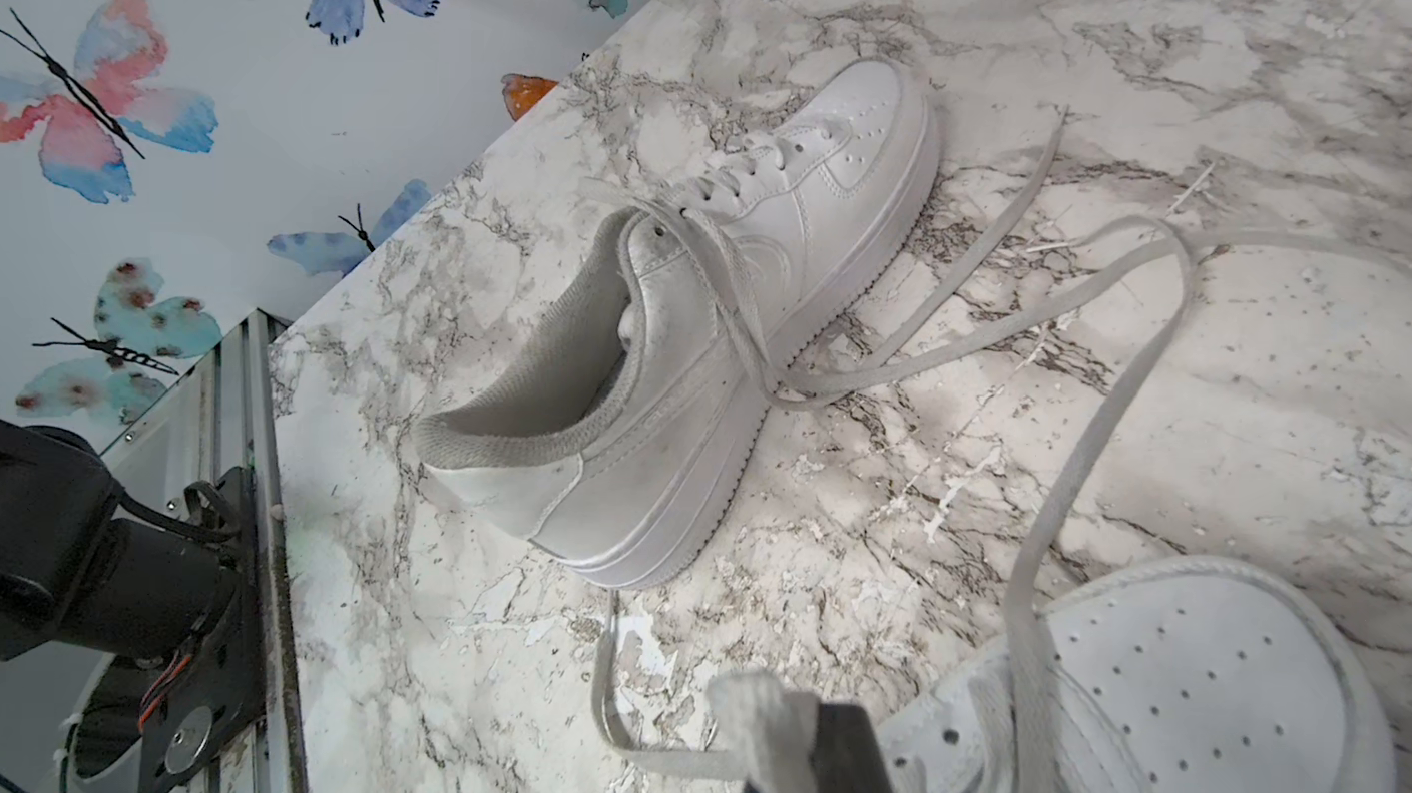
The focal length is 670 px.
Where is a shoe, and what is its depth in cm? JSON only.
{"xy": [594, 456], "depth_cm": 23.8}
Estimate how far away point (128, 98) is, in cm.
50.8
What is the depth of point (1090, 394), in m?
0.26
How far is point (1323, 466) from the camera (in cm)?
21.9
